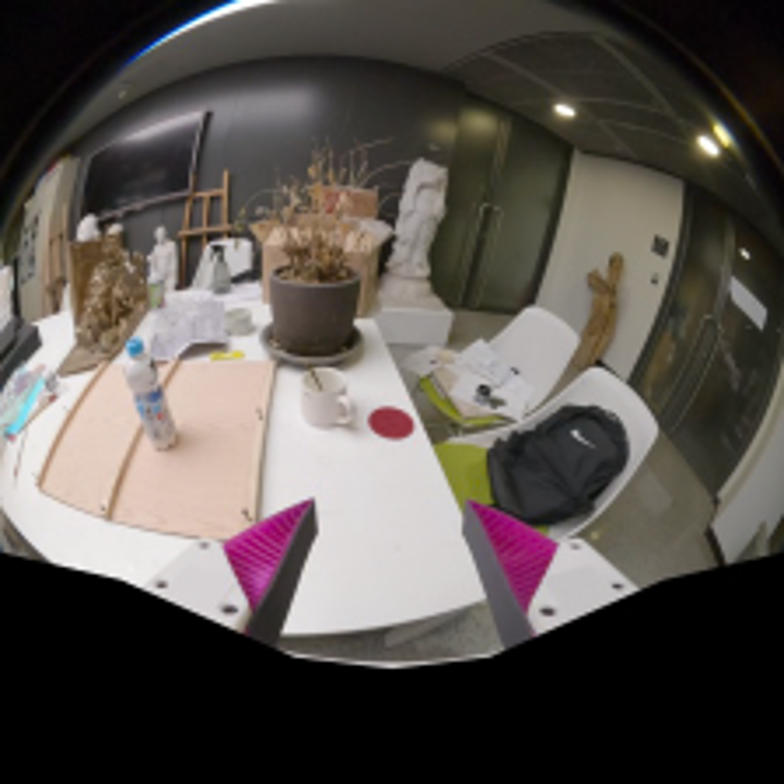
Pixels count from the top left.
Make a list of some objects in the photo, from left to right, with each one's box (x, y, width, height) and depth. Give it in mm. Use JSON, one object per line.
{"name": "plastic water bottle", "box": [126, 340, 49, 112], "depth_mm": 341}
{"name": "white statue", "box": [147, 228, 31, 66], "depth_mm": 1767}
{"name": "cardboard box", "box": [252, 217, 130, 101], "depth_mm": 886}
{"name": "gray plant pot", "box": [270, 270, 90, 87], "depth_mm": 650}
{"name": "white mug", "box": [301, 368, 53, 59], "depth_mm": 516}
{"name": "red round coaster", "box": [368, 406, 45, 32], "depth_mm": 604}
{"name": "white statue", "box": [378, 158, 70, 150], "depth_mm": 2032}
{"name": "white chair", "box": [448, 368, 210, 171], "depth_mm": 872}
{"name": "black backpack", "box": [486, 406, 144, 119], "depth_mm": 782}
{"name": "white chair", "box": [490, 308, 88, 102], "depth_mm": 1270}
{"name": "brown wooden sculpture", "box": [570, 252, 53, 119], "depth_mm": 2650}

